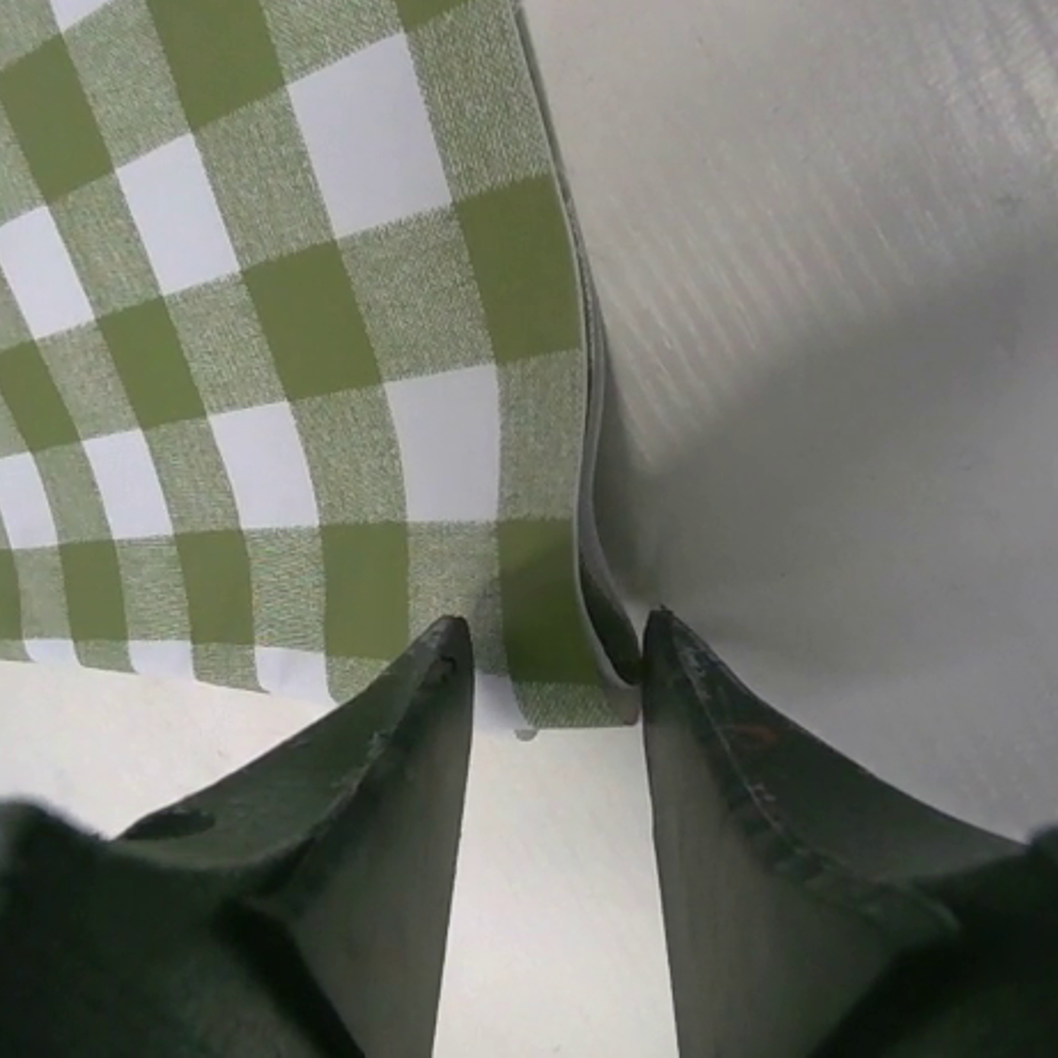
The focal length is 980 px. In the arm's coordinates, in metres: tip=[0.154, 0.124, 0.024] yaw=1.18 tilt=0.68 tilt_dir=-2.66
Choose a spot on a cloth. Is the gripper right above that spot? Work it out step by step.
Cloth: at (118, 214)
Spot straight below the gripper: (570, 612)
Gap right in the picture ≈ -0.103 m
Gap up in the picture ≈ 0.051 m
Picture right, in the arm's axes = (cos(yaw), sin(yaw)) = (cos(1.18), sin(1.18)) = (0.381, 0.925)
Picture up, in the arm's axes = (-sin(yaw), cos(yaw)) = (-0.925, 0.381)
Move = gap right × picture right + gap up × picture up = -0.103 × (0.381, 0.925) + 0.051 × (-0.925, 0.381) = (-0.086, -0.076) m
Target = tip + move = (0.154, 0.124) + (-0.086, -0.076) = (0.068, 0.048) m
Length of the move = √((-0.086)² + (-0.076)²) = 0.115 m
Lined up (within 0.02 m)? 0.115 ≥ 0.02, so no
